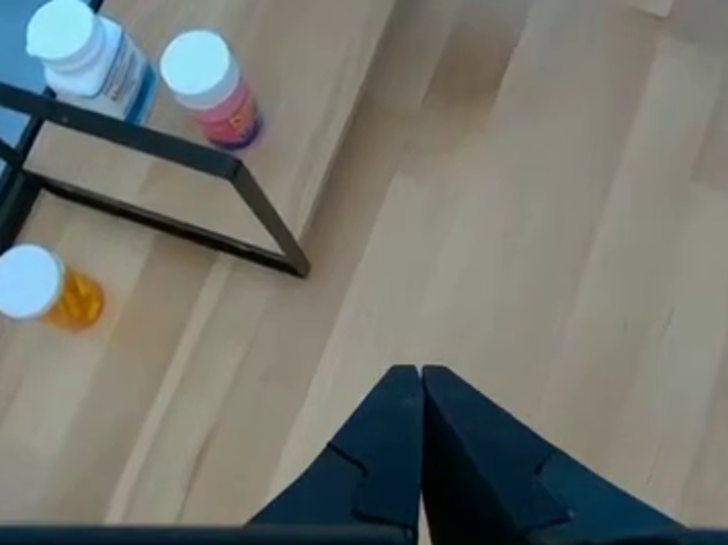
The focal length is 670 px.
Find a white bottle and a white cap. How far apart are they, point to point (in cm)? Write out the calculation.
White bottle: pixel (83, 46), depth ≈ 35.6 cm
White cap: pixel (27, 271), depth ≈ 40.1 cm
Gap in the image plane ≈ 13.1 cm
Depth gap = 40.1 − 35.6 = 4.5 cm
Distance = √(gap in the image plane² + depth gap²) = √(13.1² + 4.5²) = 13.9 cm
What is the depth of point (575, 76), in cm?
46.6
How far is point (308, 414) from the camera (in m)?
0.427
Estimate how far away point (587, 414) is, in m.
0.410
